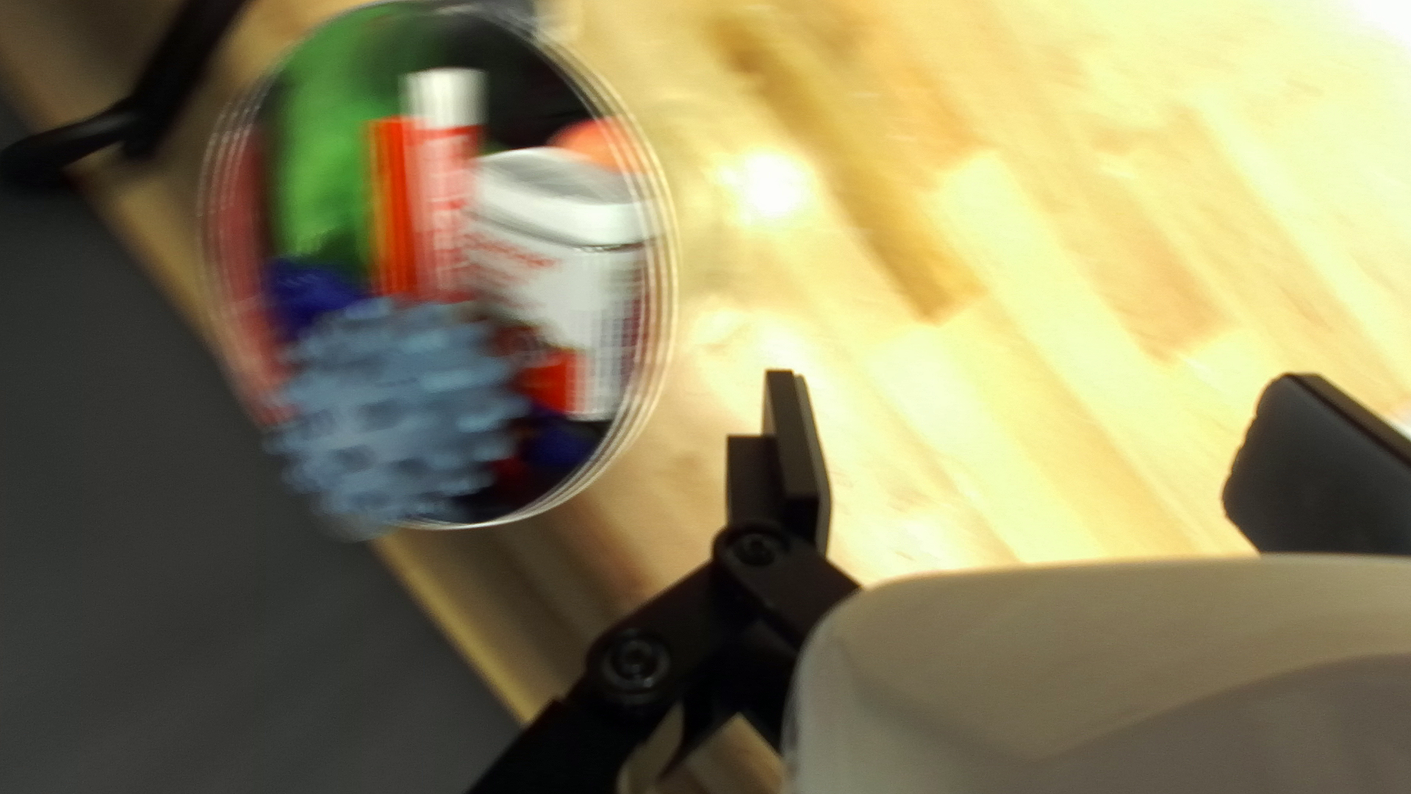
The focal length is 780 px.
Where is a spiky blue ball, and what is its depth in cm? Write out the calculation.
Position in the image: (393, 411)
Edge pixels: (306, 332), (483, 489)
Apparent size = √((483 - 306)² + (489 - 332)²) = 237 px
Real size ≈ 7.6 cm
Depth = focal length × real size / apparent size = 780 × 7.6 / 237 = 25.0 cm
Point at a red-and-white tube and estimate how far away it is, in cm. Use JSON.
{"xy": [442, 185], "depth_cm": 27.9}
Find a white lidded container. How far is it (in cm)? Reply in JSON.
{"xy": [567, 235], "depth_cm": 25.6}
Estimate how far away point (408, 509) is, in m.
0.261
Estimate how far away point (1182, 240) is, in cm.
34.6
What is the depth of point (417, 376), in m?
0.243
